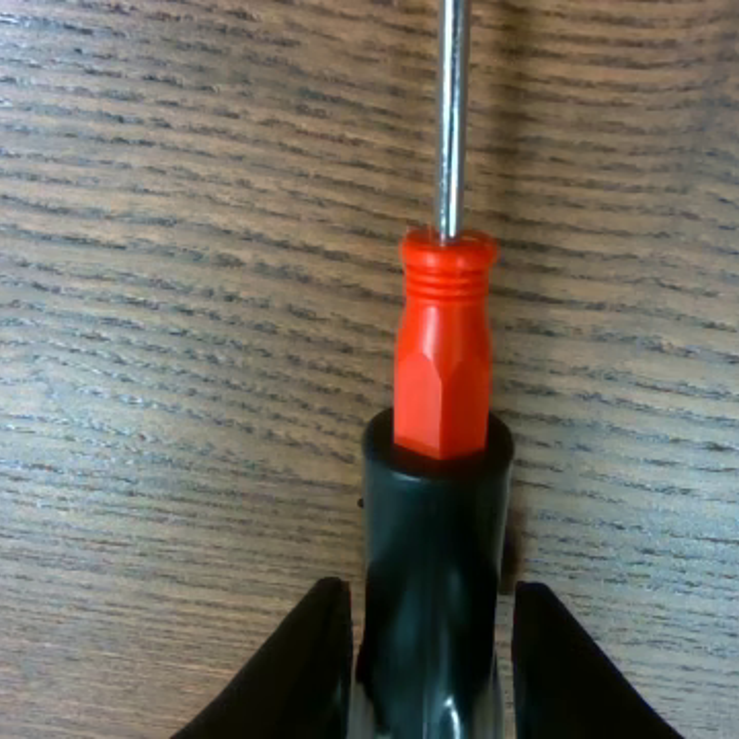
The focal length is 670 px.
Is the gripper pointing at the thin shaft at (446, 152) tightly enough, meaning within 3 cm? no
